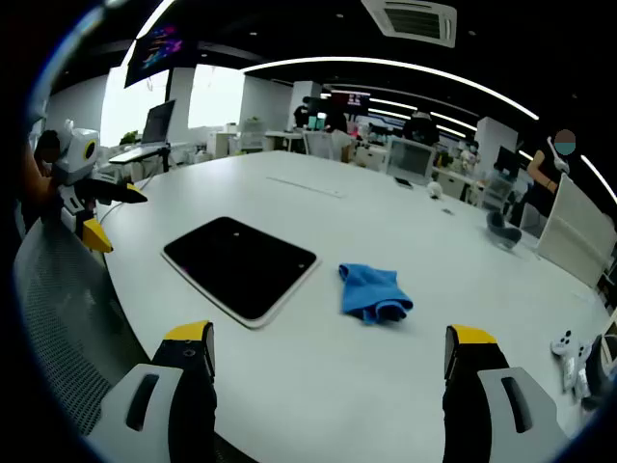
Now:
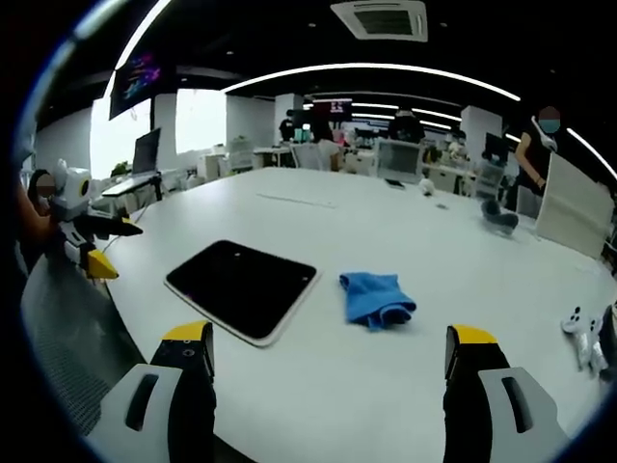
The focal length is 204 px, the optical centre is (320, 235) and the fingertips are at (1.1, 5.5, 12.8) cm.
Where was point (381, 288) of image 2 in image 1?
[379, 282]
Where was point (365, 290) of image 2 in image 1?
[363, 283]
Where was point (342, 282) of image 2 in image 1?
[341, 272]
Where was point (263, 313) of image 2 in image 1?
[258, 294]
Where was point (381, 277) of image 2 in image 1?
[380, 271]
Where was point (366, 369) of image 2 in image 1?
[357, 363]
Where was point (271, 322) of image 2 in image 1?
[265, 304]
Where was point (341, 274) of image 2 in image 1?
[341, 264]
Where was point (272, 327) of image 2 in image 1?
[265, 309]
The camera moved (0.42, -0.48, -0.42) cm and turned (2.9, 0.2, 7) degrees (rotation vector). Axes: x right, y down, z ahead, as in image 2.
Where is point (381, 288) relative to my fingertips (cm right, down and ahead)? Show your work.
In image 1: (379, 282)
Lens distortion: small
Corrected for the turn = (379, 282) rotated by (-2.9, -0.2, -7) degrees = (385, 285)
Shift in x = 385 - 381 = 4 px, too small to triangulate
Estimated depth: about 26.2 cm
Right of the camera: about 8.2 cm
Down from the camera: about 7.1 cm
From the fingertips = (right, down, depth) - fingertips = (8.2, 7.1, 26.2) - (1.1, 5.5, 12.8) = (7.1, 1.6, 13.4) cm
If I closed now, would that point be between the fingertips? no
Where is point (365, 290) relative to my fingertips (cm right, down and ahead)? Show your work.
In image 1: (363, 283)
Lens distortion: small
Corrected for the turn = (363, 283) rotated by (-2.9, -0.2, -7) degrees = (369, 288)
Shift in x = 369 - 365 = 4 px, too small to triangulate
Estimated depth: about 26.8 cm
Right of the camera: about 6.2 cm
Down from the camera: about 7.5 cm
From the fingertips = (right, down, depth) - fingertips = (6.2, 7.5, 26.8) - (1.1, 5.5, 12.8) = (5.1, 2.0, 14.0) cm
If I closed now, would that point be between the fingertips? no
